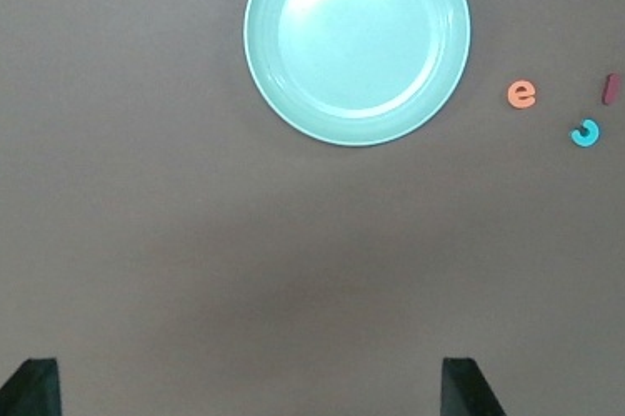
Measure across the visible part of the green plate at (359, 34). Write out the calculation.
Actual size ≈ 19.7 cm
Opposite edges: (244, 31), (469, 31)
Apparent size = 469 - 244 = 225 px
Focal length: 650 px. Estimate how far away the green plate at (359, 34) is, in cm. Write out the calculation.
Distance = focal length · actual size / apparent size = 650 · 19.7 / 225 = 56.9 cm
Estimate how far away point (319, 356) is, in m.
0.630
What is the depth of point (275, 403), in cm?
63.6
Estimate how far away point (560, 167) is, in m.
0.604
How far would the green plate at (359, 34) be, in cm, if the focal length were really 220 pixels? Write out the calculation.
Distance = focal length · actual size / apparent size = 220 · 19.7 / 225 = 19.3 cm
